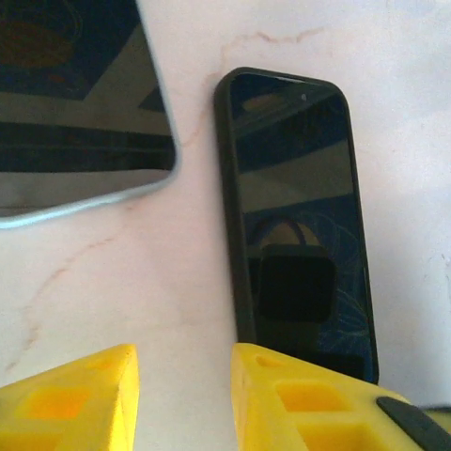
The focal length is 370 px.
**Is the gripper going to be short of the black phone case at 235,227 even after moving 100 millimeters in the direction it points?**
No

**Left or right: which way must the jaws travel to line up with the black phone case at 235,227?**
right

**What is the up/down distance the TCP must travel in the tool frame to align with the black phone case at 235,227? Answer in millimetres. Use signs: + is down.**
-8

